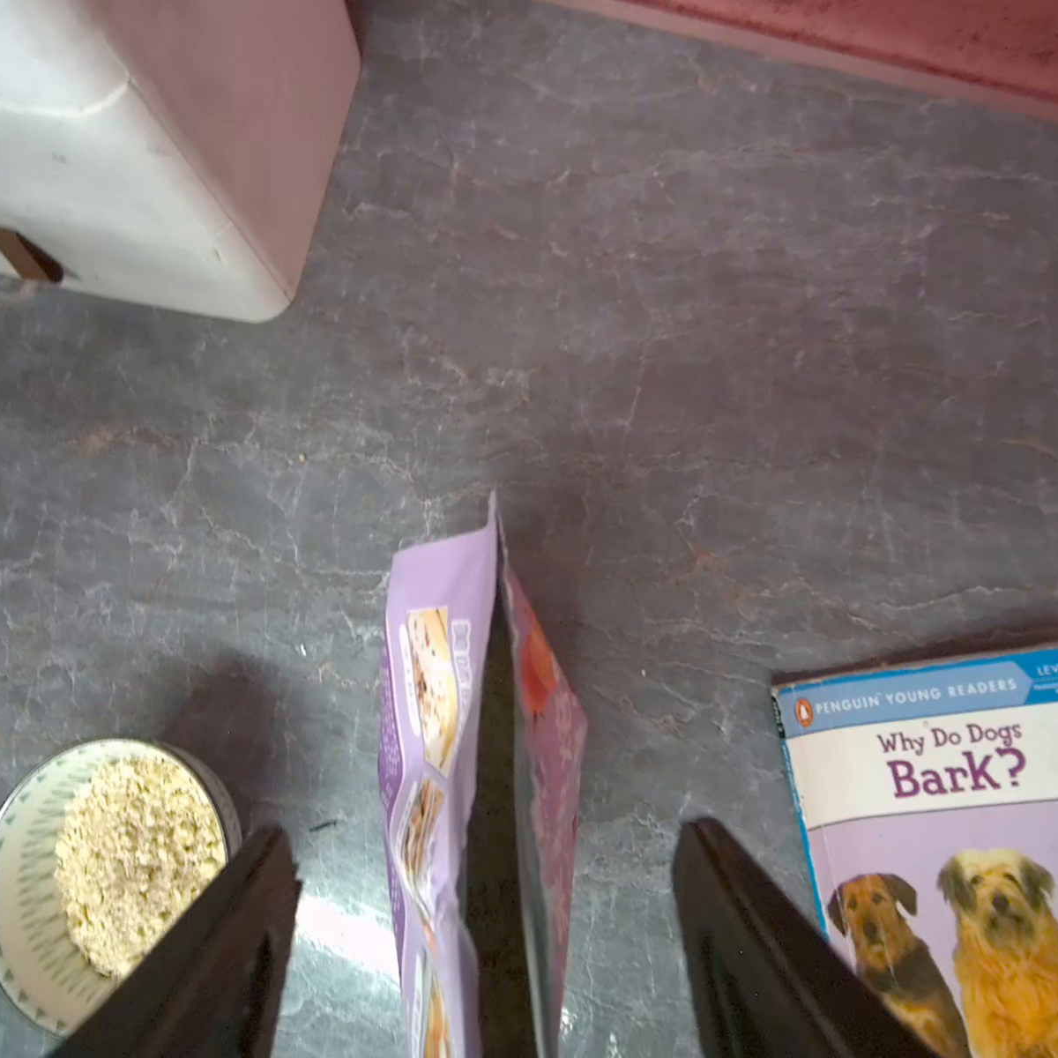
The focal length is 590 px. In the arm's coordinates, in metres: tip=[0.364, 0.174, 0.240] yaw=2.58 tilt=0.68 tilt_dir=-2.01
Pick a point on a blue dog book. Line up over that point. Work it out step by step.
Blue dog book: at (989, 823)
Spot straight below the gripper: (522, 715)
Error right in the picture ≈ 0.220 m
Error up in the picture ≈ -0.041 m
Picture right, in the arm's axes = (cos(yaw), sin(yaw)) = (cos(2.58), sin(2.58)) = (-0.846, 0.533)
Picture up, in the arm's axes = (-sin(yaw), cos(yaw)) = (-0.533, -0.846)
Move = error right · picture right + error up · picture up = 0.220 · (-0.846, 0.533) + (-0.041) · (-0.533, -0.846) = (-0.164, 0.152) m
New position = tip + move = (0.364, 0.174) + (-0.164, 0.152) = (0.200, 0.326) m
Distance to move = √((-0.164)² + 0.152²) = 0.224 m
Already lined up (within 0.02 m)? 0.224 ≥ 0.02, so no
